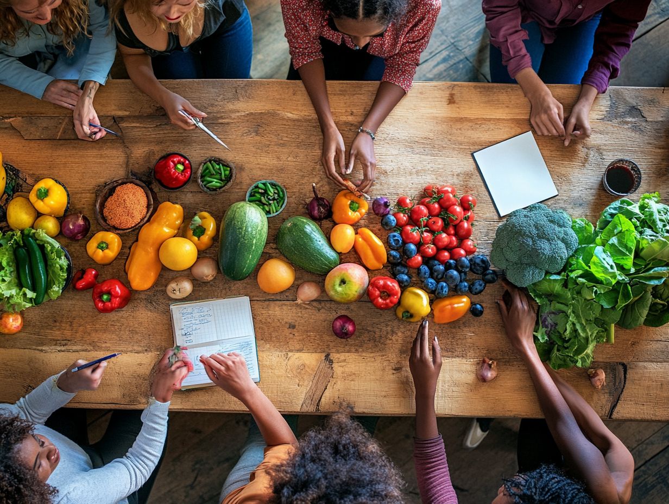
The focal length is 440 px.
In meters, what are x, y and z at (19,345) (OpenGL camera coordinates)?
(-1.17, -0.35, -1.64)

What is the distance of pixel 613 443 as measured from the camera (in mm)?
1540

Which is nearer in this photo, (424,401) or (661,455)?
(424,401)

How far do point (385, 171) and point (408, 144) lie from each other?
0.46 ft

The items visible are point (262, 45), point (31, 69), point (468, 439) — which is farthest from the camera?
point (262, 45)

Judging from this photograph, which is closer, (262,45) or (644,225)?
(644,225)

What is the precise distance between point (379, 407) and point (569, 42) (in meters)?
1.80

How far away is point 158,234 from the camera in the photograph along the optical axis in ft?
5.33

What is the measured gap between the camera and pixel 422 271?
164 centimetres

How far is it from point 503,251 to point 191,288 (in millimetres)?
1150

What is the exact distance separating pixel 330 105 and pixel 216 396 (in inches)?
47.2

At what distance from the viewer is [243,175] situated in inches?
68.5

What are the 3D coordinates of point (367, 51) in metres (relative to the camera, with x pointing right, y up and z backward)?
(0.14, 0.82, -1.82)

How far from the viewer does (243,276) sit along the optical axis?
1.63 m

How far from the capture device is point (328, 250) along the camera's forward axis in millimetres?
1629

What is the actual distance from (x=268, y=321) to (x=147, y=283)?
467 millimetres

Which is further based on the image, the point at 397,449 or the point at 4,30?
the point at 397,449

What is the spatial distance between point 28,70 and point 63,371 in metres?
1.16

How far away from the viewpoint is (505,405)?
1624 mm

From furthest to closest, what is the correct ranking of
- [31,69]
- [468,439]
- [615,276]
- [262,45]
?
[262,45], [468,439], [31,69], [615,276]

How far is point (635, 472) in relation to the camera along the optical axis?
7.52 feet

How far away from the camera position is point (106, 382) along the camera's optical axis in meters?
1.62

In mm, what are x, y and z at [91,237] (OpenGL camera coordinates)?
(-932, 57, -1701)
